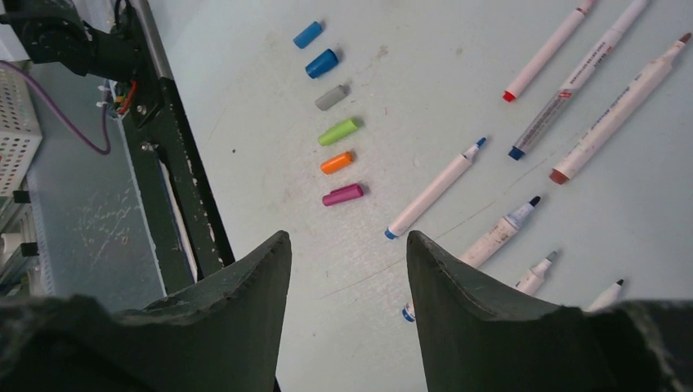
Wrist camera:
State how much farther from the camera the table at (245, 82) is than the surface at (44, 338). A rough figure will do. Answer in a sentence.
Along the optical axis, the table at (245, 82) is offset behind the surface at (44, 338) by 38 centimetres.
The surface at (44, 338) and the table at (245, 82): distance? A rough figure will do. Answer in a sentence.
A straight line from the surface at (44, 338) to the table at (245, 82) would be 42 centimetres long.
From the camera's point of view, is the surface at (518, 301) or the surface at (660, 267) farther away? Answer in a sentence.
Between the surface at (660, 267) and the surface at (518, 301), the one lying at greater depth is the surface at (660, 267).
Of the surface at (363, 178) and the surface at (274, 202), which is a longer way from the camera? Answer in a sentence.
Out of the surface at (363, 178) and the surface at (274, 202), the one further from the camera is the surface at (274, 202).
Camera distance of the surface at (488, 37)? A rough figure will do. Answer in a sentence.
The camera is separated from the surface at (488, 37) by 27 centimetres.
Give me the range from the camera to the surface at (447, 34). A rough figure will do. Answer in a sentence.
The camera is separated from the surface at (447, 34) by 29 centimetres.
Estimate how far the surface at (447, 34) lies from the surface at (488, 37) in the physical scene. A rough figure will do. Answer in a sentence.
The straight-line distance between the surface at (488, 37) and the surface at (447, 34) is 3 centimetres.
